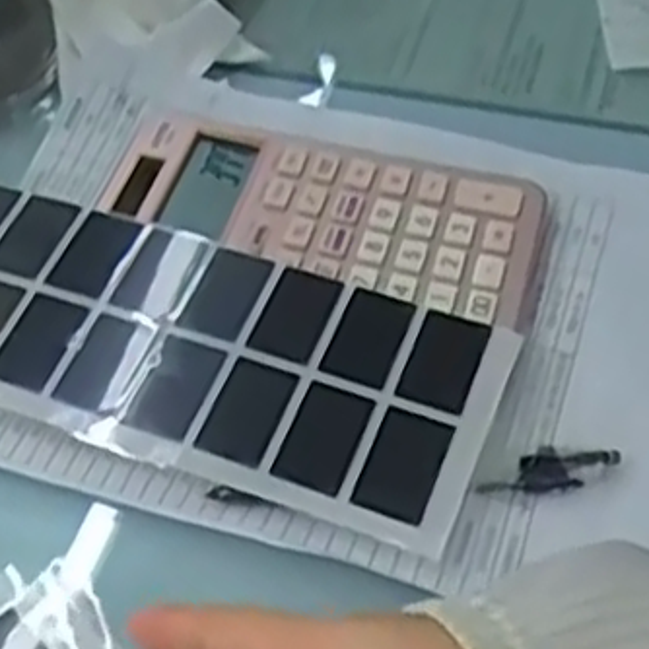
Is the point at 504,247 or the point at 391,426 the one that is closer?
the point at 391,426

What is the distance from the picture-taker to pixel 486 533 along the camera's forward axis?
1.346ft

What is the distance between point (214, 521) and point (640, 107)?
274 millimetres

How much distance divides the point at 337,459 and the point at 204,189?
0.145 meters

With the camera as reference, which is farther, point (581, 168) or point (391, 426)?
point (581, 168)

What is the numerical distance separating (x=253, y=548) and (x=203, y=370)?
0.068 metres

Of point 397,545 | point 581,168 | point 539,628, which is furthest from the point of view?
point 581,168

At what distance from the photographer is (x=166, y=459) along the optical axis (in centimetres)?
41.9

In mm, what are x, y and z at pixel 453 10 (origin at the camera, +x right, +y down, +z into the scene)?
(67, -161, 615)

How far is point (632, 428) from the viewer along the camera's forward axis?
1.418 feet

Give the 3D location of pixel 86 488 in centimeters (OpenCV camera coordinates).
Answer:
(-8.4, 5.8, 42.6)

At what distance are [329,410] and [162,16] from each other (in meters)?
0.229

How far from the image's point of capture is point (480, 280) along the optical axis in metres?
0.464

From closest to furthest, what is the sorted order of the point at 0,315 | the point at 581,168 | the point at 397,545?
the point at 397,545 < the point at 0,315 < the point at 581,168

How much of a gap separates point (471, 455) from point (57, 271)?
17.4 cm

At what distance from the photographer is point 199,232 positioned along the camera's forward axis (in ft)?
1.586

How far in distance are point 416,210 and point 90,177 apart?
0.147 m

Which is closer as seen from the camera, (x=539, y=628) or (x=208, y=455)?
(x=539, y=628)

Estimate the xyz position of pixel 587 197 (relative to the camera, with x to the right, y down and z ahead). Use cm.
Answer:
(10.8, -5.2, 49.8)

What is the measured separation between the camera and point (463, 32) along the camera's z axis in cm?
59.6

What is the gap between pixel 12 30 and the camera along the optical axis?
1.826 feet

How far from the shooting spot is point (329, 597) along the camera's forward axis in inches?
15.95

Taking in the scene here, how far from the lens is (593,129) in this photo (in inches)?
21.07
